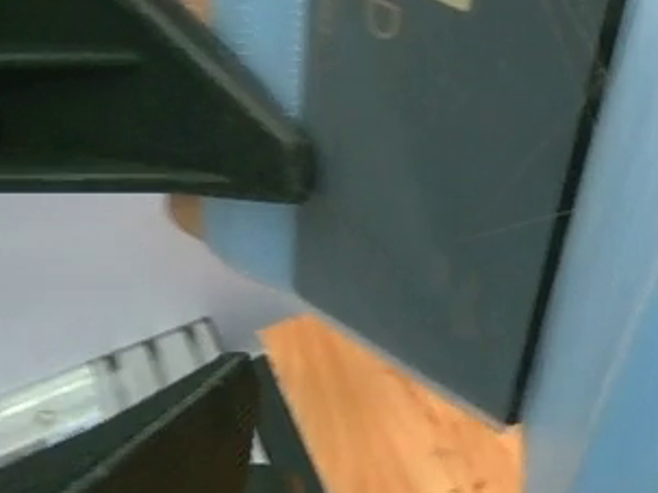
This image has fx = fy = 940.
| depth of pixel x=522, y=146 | 13.2 centimetres |
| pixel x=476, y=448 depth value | 60.8 centimetres |
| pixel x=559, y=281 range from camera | 13.9 centimetres |
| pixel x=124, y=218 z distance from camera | 69.4 centimetres |
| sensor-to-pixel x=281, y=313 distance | 77.9 centimetres |
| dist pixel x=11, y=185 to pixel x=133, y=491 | 9.7 centimetres |
